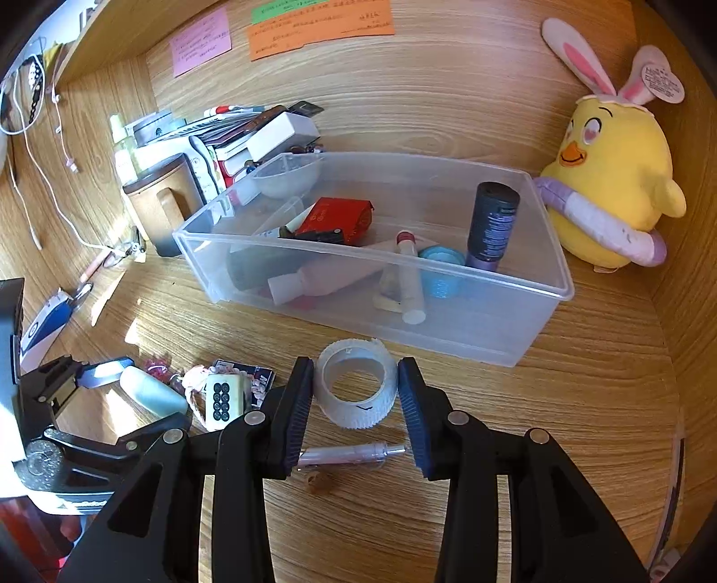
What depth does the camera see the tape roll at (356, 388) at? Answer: Around 16.3 centimetres.
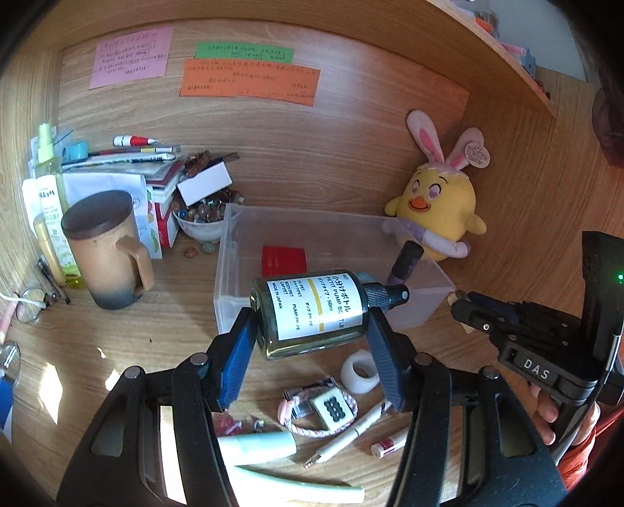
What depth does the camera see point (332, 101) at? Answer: Around 33.1 centimetres.
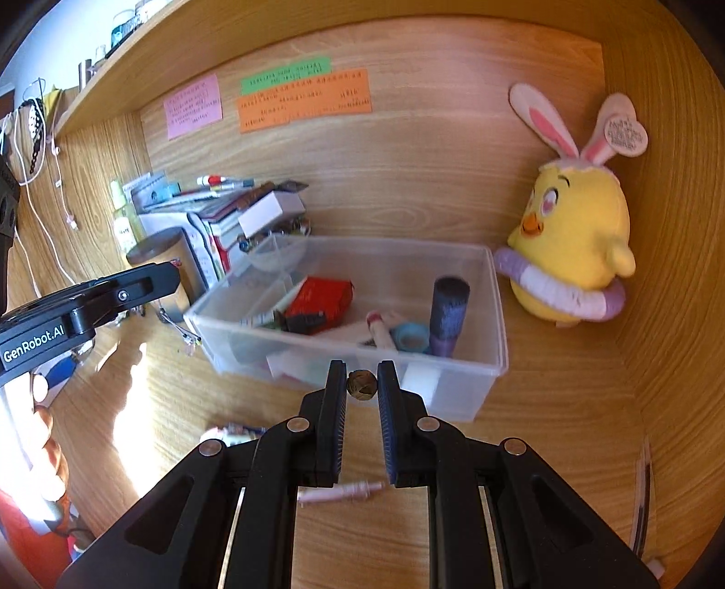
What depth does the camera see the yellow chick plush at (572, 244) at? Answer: Around 19.8 centimetres.
